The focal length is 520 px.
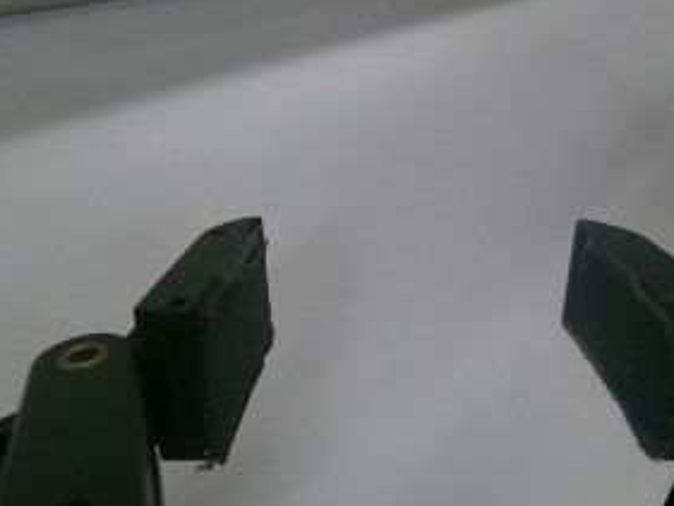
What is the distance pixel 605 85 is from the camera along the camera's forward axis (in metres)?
0.32

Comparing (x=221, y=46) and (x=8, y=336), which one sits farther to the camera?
(x=221, y=46)

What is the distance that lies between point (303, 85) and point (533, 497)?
6.98 inches

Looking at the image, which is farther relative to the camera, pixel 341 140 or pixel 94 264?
pixel 341 140

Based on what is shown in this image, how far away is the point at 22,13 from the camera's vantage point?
18.9cm

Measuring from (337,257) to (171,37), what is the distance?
109 mm

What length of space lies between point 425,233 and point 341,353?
6.3 centimetres

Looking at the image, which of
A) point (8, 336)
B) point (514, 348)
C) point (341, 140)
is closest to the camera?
point (8, 336)

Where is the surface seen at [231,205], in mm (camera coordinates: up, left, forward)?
(16, 35, 179)

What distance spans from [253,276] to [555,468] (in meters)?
0.13

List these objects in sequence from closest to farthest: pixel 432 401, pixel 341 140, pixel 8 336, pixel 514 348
pixel 8 336 < pixel 432 401 < pixel 514 348 < pixel 341 140

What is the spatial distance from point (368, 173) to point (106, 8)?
0.12 m

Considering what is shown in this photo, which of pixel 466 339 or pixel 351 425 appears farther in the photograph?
pixel 466 339

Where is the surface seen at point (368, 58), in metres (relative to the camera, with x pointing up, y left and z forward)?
(0.090, -0.015, 0.243)

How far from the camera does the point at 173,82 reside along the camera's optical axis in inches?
7.74

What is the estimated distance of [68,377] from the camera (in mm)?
71

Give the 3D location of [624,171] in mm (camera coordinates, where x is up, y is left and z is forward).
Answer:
(46, -160, 275)

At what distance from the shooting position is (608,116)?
0.30m

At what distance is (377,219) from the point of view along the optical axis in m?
0.20

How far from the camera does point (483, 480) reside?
0.520ft

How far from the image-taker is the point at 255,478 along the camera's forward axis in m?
0.14

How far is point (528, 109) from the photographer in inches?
10.67

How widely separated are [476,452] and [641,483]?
7.1 centimetres
